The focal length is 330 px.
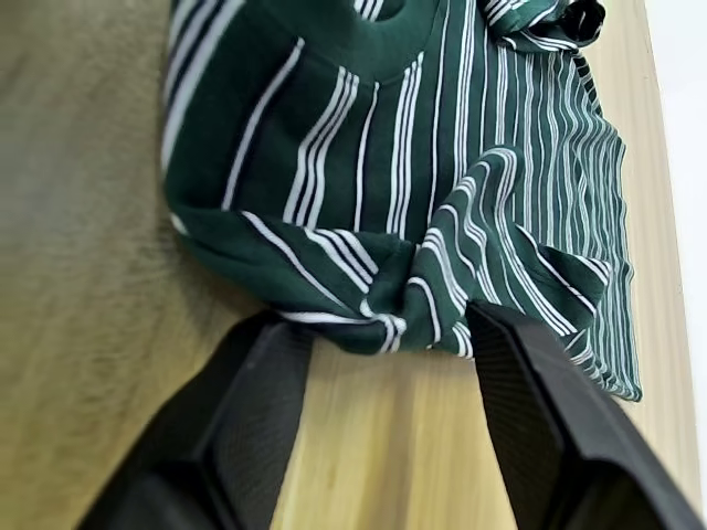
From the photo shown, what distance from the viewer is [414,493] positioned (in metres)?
0.126

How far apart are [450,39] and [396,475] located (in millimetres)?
179

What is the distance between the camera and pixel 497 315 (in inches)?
3.11

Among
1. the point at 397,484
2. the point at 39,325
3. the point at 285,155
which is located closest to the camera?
the point at 39,325

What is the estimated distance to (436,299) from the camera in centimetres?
11.0

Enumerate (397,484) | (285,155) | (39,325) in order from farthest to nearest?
(397,484) > (285,155) > (39,325)

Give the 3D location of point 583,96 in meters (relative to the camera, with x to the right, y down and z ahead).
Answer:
(0.178, -0.151, 0.268)

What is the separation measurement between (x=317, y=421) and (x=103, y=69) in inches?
3.94

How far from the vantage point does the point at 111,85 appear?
0.232 ft

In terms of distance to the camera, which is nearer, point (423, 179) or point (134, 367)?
point (134, 367)

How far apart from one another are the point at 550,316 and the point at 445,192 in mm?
99

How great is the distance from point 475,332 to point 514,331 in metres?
0.018

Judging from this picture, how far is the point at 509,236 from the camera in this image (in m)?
0.170

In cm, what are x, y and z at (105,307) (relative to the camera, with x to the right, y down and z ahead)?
(-5.2, 0.5, 6.8)

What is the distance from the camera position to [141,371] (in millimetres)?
70

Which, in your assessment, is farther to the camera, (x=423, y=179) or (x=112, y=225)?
(x=423, y=179)

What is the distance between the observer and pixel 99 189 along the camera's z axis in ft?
0.225

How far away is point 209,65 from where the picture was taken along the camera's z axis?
73 millimetres

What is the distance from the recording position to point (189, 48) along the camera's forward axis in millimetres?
72

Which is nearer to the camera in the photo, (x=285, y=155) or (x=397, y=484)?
(x=285, y=155)

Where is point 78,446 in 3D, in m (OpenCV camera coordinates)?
(-0.054, 0.031, 0.063)

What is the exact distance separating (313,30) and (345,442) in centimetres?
11.6

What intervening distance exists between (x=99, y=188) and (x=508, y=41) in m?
0.217
